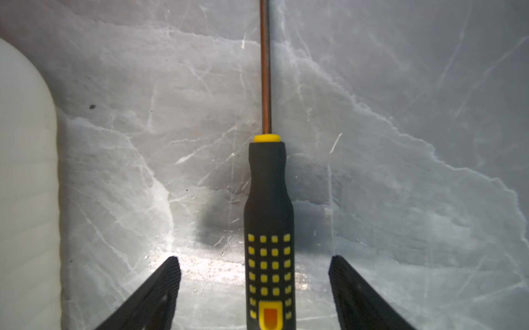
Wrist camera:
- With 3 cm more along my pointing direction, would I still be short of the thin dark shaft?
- Yep.
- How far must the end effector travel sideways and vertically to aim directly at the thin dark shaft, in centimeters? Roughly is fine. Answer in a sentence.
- The sideways and vertical offset from the gripper's axis to the thin dark shaft is 0 cm to the right and 11 cm up.
